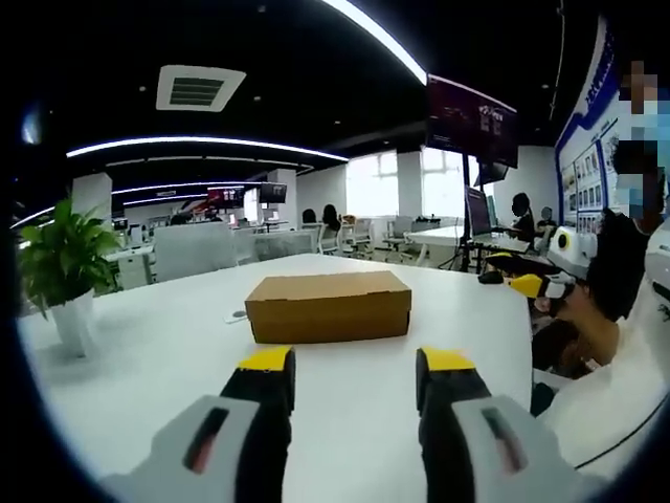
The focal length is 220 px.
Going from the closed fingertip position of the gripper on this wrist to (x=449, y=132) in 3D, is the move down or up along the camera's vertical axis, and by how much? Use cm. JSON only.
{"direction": "up", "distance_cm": 57.6}

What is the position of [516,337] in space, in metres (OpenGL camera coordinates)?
(0.328, -0.166, -0.322)

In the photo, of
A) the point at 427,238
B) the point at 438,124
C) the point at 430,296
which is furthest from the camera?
the point at 427,238

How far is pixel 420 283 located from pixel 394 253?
4379 mm

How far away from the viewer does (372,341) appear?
390mm

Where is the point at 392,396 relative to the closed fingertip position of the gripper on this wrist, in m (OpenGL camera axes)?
(0.057, -0.138, -0.121)

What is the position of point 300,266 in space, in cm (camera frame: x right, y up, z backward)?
(-23.2, -5.9, -101.2)

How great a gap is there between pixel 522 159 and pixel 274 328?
16.862 feet

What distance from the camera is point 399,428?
0.190m

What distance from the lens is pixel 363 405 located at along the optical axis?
233 millimetres

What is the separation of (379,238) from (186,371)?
514.9 cm

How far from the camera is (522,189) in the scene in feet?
11.041

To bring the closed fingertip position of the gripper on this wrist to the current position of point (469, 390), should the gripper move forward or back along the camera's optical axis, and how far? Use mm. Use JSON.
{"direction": "back", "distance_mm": 64}

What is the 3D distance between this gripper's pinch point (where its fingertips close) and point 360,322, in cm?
26.8

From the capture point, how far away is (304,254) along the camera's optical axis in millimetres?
1336

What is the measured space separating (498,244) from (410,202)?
451.1 centimetres

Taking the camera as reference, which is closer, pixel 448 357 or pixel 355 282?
pixel 448 357

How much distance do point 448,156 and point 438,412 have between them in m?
5.361

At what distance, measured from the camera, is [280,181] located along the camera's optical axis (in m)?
5.706

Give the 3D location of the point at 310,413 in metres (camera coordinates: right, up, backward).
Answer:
(-0.050, -0.196, -0.217)

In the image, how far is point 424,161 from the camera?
472.4 cm

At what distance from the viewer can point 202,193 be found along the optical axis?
190.40 inches

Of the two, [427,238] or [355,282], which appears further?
[427,238]

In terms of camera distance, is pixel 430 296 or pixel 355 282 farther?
pixel 430 296

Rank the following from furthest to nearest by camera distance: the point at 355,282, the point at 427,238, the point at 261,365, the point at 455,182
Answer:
1. the point at 455,182
2. the point at 427,238
3. the point at 355,282
4. the point at 261,365

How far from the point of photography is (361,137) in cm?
438.5

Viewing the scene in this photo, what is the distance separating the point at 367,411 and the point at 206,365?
275 millimetres
